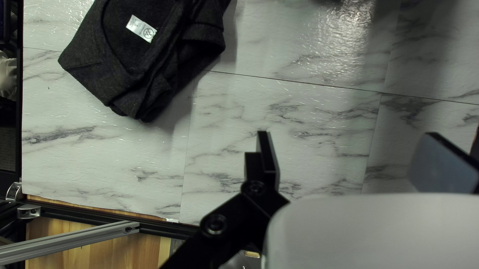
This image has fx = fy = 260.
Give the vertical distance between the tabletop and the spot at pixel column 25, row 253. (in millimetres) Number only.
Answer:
130
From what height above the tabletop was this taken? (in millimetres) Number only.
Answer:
445
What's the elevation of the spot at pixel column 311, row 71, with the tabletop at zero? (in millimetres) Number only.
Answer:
0
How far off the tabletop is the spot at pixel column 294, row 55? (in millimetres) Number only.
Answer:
0
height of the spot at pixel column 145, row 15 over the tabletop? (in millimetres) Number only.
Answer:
65
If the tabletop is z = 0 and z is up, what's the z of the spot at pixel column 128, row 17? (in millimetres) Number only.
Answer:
65
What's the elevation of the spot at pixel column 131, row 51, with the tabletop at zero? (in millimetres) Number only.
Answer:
58
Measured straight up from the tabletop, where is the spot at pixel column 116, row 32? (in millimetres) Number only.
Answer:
60
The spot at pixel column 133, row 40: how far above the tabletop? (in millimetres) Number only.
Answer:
62
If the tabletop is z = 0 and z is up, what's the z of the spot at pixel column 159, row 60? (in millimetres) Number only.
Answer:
63
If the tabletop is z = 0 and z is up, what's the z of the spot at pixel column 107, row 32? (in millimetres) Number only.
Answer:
57
